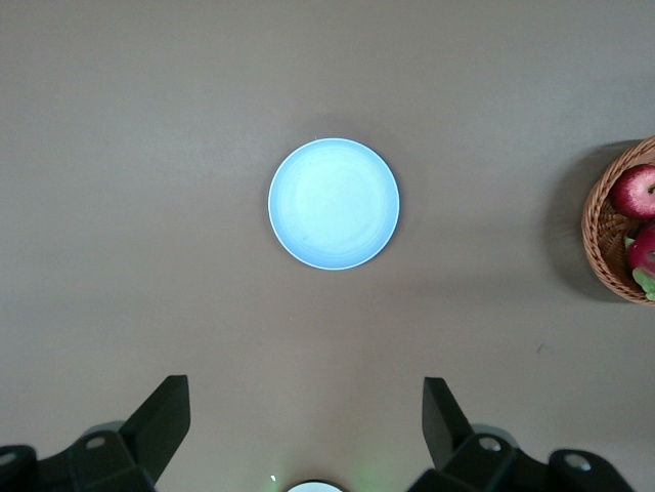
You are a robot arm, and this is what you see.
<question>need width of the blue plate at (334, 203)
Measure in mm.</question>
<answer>Around 199 millimetres.</answer>
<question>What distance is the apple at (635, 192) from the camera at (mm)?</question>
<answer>Around 517 millimetres.</answer>
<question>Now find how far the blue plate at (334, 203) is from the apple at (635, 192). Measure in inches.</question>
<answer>Around 16.1 inches.</answer>
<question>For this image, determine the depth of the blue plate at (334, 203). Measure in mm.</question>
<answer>Around 620 millimetres.</answer>
